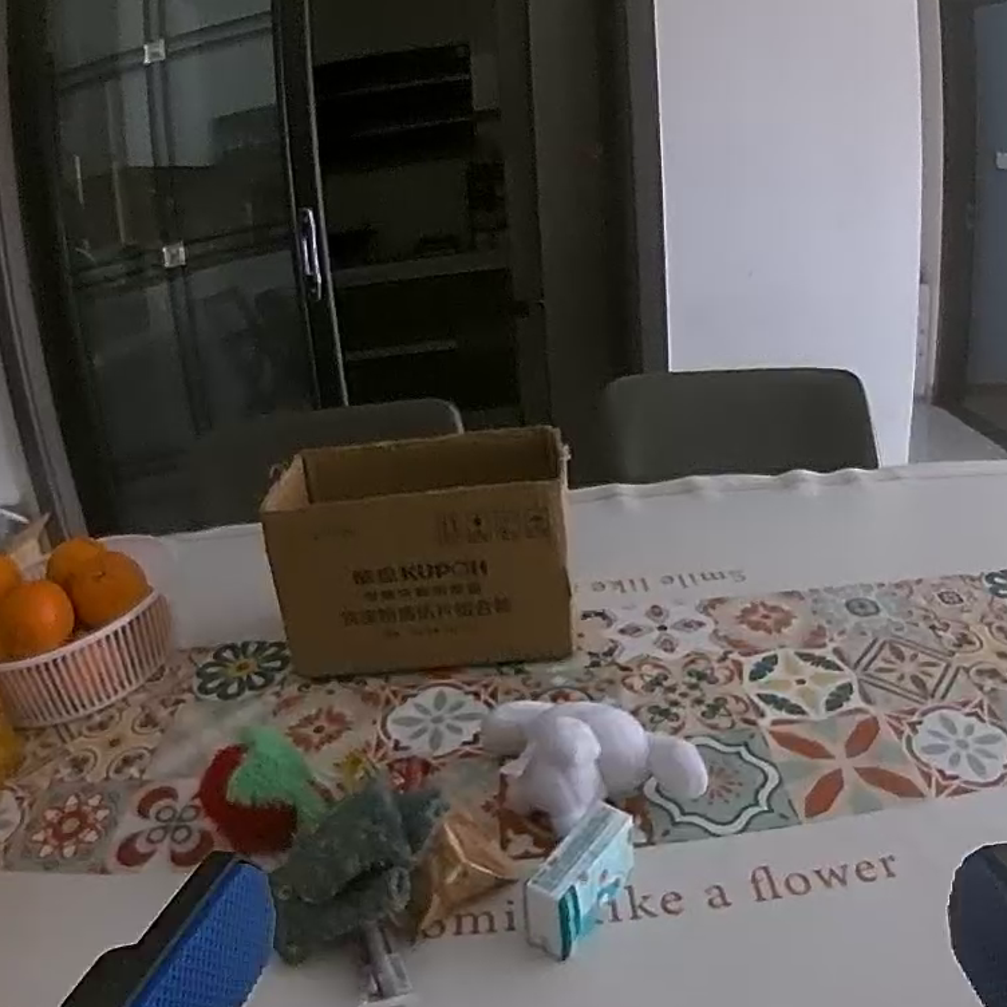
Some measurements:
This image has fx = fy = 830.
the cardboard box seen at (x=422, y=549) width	0.226 meters.
